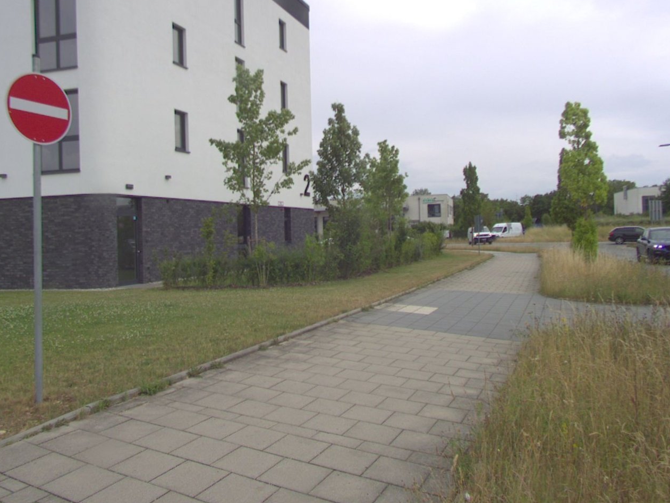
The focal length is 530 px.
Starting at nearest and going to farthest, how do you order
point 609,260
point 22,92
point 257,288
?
point 22,92 < point 257,288 < point 609,260

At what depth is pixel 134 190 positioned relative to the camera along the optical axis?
1698 centimetres

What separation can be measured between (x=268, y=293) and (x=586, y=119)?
13.6 metres

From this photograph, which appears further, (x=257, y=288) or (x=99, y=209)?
(x=99, y=209)

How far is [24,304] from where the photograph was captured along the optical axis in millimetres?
12004

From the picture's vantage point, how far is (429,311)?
10102 millimetres

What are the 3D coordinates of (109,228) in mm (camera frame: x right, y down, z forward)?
(-7021, -691, 15945)

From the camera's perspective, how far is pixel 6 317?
9.60 metres

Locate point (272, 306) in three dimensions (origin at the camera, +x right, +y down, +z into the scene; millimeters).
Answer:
(-1197, 1012, 10132)

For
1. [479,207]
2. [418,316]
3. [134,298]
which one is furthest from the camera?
[479,207]

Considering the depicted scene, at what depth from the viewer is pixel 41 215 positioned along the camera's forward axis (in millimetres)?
16033

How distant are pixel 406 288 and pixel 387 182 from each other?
50.5 ft

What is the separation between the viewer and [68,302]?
12.2 metres

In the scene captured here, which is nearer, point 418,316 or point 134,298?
point 418,316

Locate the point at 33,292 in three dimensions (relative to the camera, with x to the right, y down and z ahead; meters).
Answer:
(-9.31, 1.25, 15.72)

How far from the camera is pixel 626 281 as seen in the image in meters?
14.5

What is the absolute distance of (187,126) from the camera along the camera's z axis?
19705 mm

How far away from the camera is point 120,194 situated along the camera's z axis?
1634 centimetres

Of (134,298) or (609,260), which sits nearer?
(134,298)

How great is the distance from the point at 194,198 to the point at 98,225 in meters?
4.83

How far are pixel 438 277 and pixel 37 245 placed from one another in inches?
499

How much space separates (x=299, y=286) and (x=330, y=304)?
140 inches

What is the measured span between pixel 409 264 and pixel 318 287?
39.1 feet
